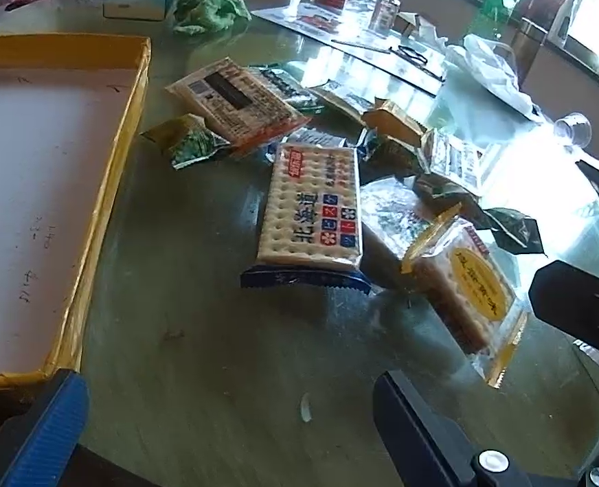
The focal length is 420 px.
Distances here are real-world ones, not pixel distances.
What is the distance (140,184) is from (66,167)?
0.067 metres

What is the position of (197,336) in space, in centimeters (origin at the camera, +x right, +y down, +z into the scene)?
(-5.7, 5.3, 23.0)

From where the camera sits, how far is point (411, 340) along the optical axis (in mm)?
277

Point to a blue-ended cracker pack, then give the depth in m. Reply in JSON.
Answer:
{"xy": [314, 215], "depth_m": 0.241}

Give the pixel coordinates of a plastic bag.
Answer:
(493, 67)

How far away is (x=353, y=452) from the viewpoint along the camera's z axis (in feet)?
0.691

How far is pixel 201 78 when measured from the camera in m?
0.333

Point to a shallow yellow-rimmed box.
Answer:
(112, 153)

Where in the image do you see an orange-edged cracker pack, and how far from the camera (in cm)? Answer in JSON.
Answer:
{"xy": [235, 102], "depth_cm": 31.3}

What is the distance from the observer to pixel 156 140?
27.9 cm

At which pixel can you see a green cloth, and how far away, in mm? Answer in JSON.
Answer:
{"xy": [211, 9], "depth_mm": 482}

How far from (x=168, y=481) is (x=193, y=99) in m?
0.272

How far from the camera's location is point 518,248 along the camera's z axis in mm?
317

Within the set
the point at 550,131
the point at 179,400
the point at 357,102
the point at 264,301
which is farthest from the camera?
the point at 550,131

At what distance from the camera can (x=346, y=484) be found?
0.644ft

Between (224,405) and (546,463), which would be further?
(546,463)

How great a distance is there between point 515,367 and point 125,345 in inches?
10.88

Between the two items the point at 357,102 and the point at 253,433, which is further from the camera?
the point at 357,102

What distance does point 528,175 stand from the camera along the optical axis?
20.16 inches

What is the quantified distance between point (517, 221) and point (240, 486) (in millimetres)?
278

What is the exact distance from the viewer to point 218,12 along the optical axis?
0.505 m

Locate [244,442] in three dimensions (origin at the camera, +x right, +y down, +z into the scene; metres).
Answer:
(-0.025, 0.101, 0.197)

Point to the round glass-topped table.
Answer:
(222, 380)
